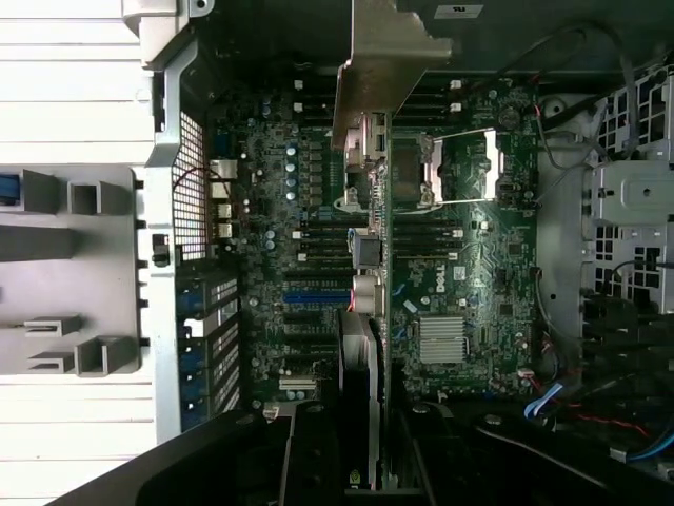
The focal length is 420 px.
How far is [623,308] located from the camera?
1.075 ft

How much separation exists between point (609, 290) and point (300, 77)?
0.350 metres

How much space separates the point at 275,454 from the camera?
9.7 cm

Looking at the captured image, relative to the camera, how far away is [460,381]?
403 mm

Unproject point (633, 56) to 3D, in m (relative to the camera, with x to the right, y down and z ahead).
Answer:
(0.256, -0.174, 0.353)

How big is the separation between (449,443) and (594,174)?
1.019 feet

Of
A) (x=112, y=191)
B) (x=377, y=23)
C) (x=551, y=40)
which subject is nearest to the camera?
(x=377, y=23)

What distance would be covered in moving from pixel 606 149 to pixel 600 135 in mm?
16

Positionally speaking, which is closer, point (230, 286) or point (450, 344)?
point (230, 286)

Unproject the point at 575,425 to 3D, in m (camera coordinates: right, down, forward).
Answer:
(0.212, 0.148, 0.363)

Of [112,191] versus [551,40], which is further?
[112,191]

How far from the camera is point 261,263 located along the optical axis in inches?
15.60

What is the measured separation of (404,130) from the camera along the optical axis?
0.389 m

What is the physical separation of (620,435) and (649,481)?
0.341m

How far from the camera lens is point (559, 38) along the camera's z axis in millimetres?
316

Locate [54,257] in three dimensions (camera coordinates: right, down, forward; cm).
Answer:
(-26.3, 0.0, 38.3)

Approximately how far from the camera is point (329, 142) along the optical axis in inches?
15.54

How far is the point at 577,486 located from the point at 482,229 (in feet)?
1.104

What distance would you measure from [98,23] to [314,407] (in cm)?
45.8

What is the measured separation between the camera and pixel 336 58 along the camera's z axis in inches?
14.12

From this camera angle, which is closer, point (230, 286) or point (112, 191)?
point (230, 286)

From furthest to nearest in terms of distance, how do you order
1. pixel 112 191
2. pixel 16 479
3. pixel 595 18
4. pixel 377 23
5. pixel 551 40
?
pixel 16 479 > pixel 112 191 > pixel 551 40 > pixel 595 18 > pixel 377 23

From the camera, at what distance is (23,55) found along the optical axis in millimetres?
406
